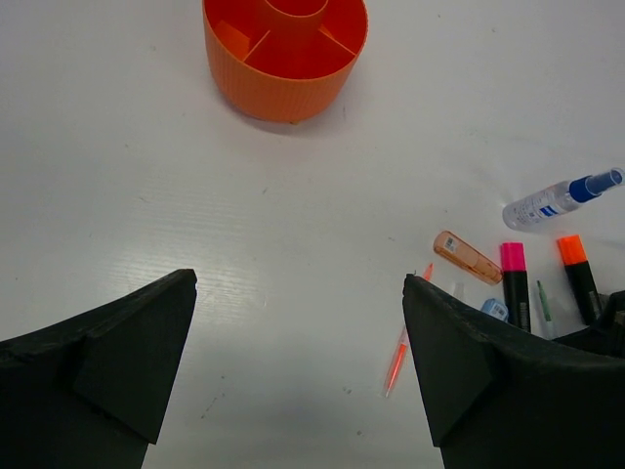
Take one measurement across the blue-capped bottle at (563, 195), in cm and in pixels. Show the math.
Real span: about 3.0 cm
Edges: (558, 183), (569, 211)
Apparent span = sqrt((569 - 558)^2 + (211 - 183)^2) = 30 px
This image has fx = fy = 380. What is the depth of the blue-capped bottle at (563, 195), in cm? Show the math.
Depth = focal length * real span / apparent span = 380 * 3.0 / 30 = 38.0 cm
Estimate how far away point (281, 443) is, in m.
0.345
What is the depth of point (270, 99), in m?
0.350
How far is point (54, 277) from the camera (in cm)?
33.4
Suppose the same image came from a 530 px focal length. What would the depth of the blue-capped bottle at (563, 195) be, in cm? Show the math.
Depth = focal length * real span / apparent span = 530 * 3.0 / 30 = 53.0 cm
